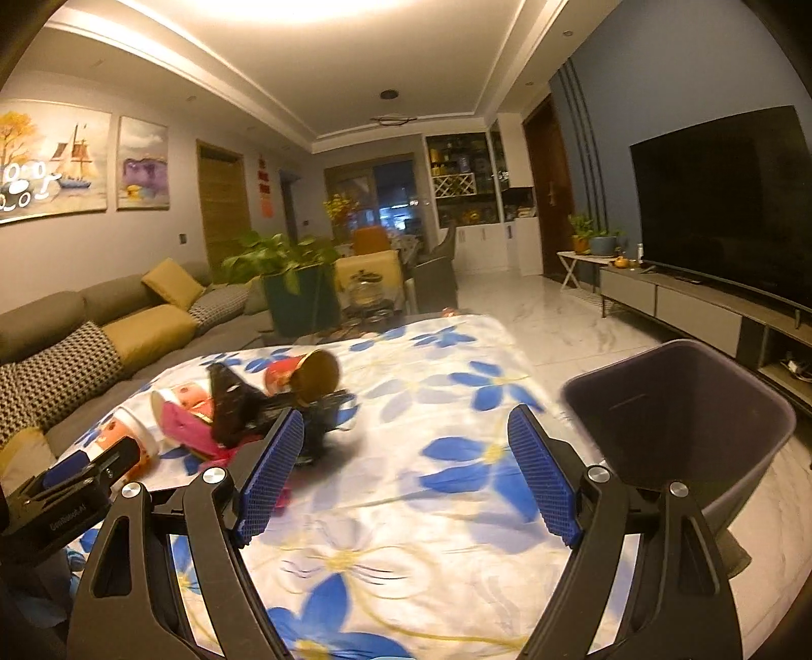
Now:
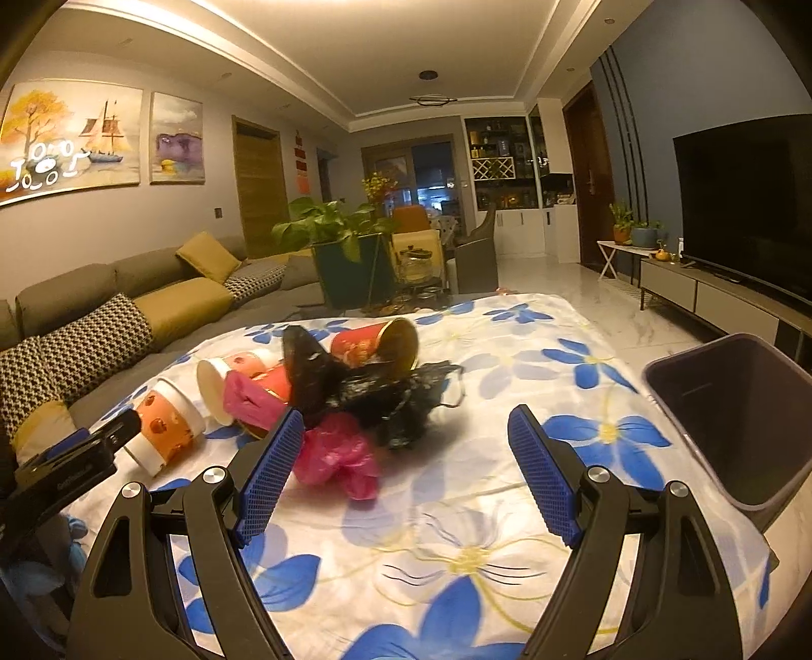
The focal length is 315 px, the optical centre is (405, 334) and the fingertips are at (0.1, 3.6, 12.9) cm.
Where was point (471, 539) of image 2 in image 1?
[348, 543]
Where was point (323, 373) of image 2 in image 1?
[241, 402]
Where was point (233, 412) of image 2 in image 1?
[171, 435]
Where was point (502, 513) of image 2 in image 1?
[376, 523]
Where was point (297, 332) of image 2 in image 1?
[219, 368]
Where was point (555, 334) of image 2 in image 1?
[471, 356]
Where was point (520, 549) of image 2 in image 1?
[385, 554]
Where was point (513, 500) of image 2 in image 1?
[387, 513]
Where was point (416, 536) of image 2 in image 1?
[309, 538]
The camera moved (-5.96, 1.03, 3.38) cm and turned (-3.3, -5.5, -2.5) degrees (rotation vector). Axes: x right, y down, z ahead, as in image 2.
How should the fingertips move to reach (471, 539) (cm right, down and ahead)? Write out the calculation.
Same point in image 1: (348, 543)
Lens distortion: too large to triangulate
Depth by eye ≈ 13.8 cm
Right of the camera ≈ 3.5 cm
Down from the camera ≈ 10.9 cm
Offset = (right, down, depth) - fingertips = (3.5, 10.9, 13.8) - (0.1, 3.6, 12.9) = (3.4, 7.3, 0.9) cm
Between the fingers? no
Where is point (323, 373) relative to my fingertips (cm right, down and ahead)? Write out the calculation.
Same point in image 1: (241, 402)
Lens distortion: too large to triangulate
Depth by eye ≈ 21.4 cm
Right of the camera = (x - centre x) * depth / focal length = (323 - 405) * 21.4 / 315 = -5.6 cm
Down from the camera = (y - centre y) * depth / focal length = (373 - 334) * 21.4 / 315 = 2.6 cm
Offset = (right, down, depth) - fingertips = (-5.6, 2.6, 21.4) - (0.1, 3.6, 12.9) = (-5.7, -1.0, 8.5) cm
Between the fingers? no
